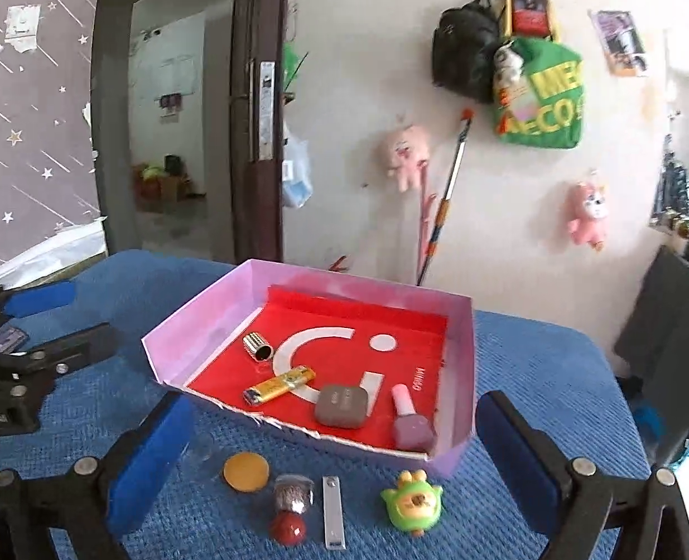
The camera sees the studded silver cylinder near (258, 347) at a depth of 37 centimeters.
Ranking the yellow lighter near (279, 386) and the nail polish bottle near (409, 419) by depth, the farther comes out as the yellow lighter.
The z-distance from the camera to the orange disc near (245, 472) is 23 centimeters.
The range from the camera to the grey compact near (342, 406) is 31 centimeters.
The green toy near (413, 503) has a depth from the camera of 20 centimeters.
